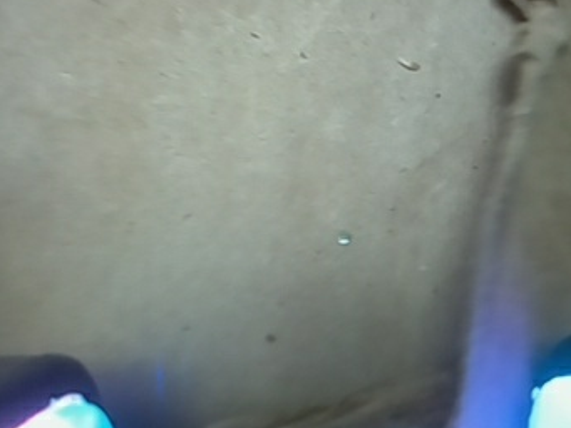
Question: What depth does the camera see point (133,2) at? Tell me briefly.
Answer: Measured from the camera, point (133,2) is 8.2 cm away.

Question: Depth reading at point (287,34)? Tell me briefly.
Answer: Point (287,34) lies at roughly 8.1 cm from the camera.

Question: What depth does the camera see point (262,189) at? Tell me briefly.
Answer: Point (262,189) has a depth from the camera of 8.2 cm.

